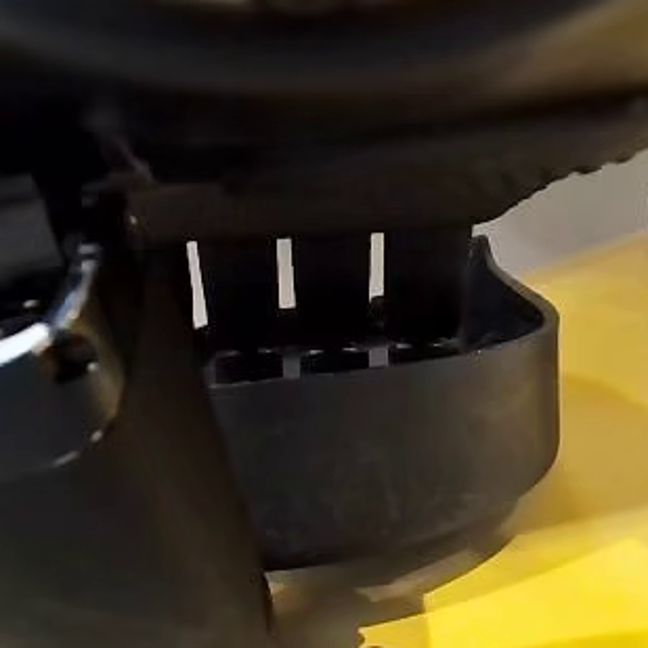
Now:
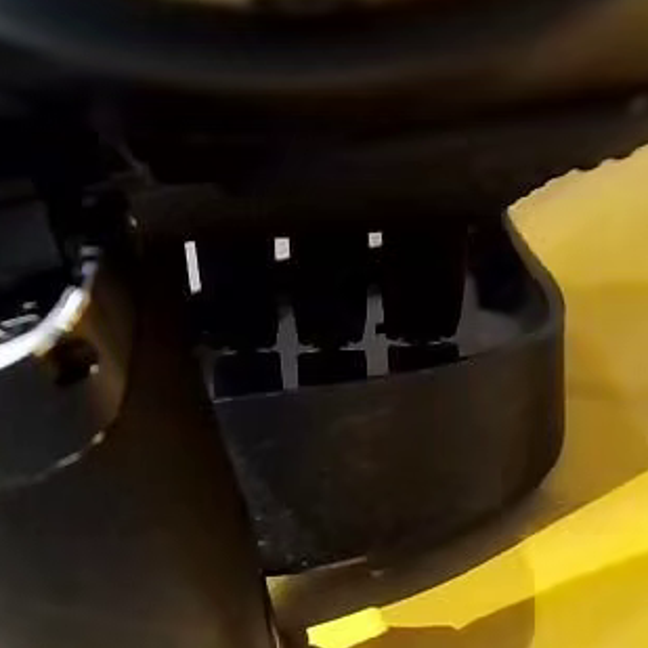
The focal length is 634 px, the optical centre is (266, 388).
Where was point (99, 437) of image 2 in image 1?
on the gripper
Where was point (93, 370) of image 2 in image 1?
on the gripper
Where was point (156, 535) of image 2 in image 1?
on the gripper
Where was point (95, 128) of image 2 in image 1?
on the gripper
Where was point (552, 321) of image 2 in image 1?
on the gripper
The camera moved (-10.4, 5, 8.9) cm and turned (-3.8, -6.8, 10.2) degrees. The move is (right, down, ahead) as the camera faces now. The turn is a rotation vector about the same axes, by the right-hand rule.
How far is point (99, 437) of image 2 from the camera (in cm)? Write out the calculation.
Same point in image 1: it moves with the camera, so can't triangulate
Depth ≈ 5.5 cm
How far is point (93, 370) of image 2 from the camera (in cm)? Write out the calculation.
Same point in image 1: it moves with the camera, so can't triangulate
Depth ≈ 5.3 cm
